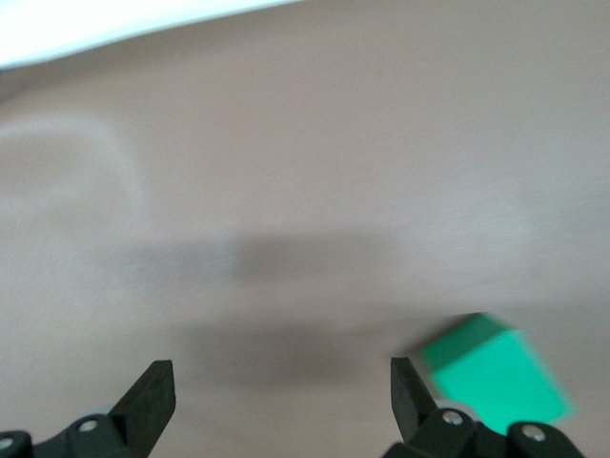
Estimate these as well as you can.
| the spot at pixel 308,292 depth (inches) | 10.1 |
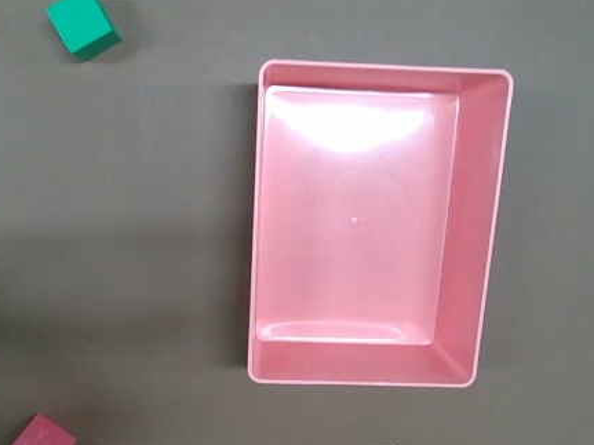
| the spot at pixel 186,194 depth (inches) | 24.1 |
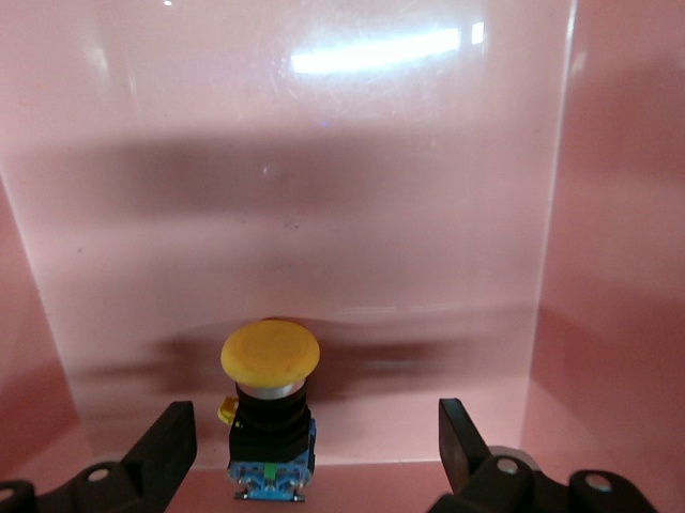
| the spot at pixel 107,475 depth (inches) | 4.1 |
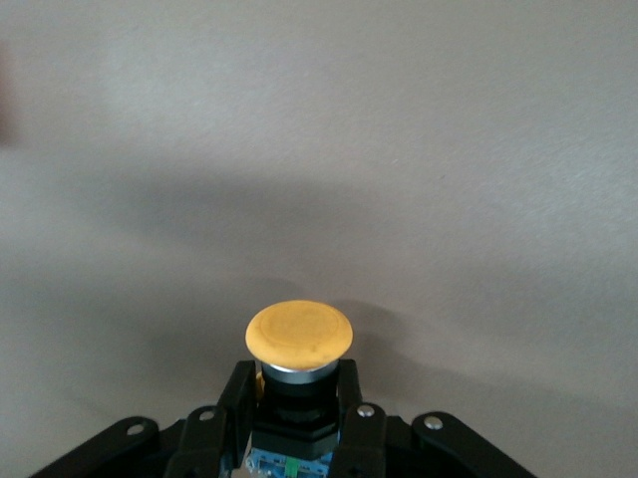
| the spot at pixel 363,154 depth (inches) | 7.1 |
